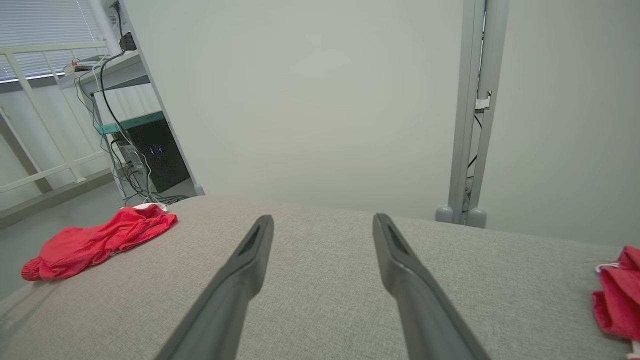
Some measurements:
### In this picture, how far from the camera is the crumpled red garment seen at [95, 243]?
15.3in

### Let me check the distance from the grey fabric tabletop seen at [320, 310] to the crumpled red garment seen at [95, 243].
15.6in

### Work out how far point [196, 14] is from the camera's viewpoint.
26.4in

### Estimate how far from the lens the grey fabric tabletop seen at [320, 310] is.
9.3in

### Depth-wise, which is further back, point [388, 301] or point [182, 105]?
point [182, 105]

### What's the depth to point [191, 273]?
12.4in

### Tell me the distance from the viewpoint to point [398, 43].
19.4in

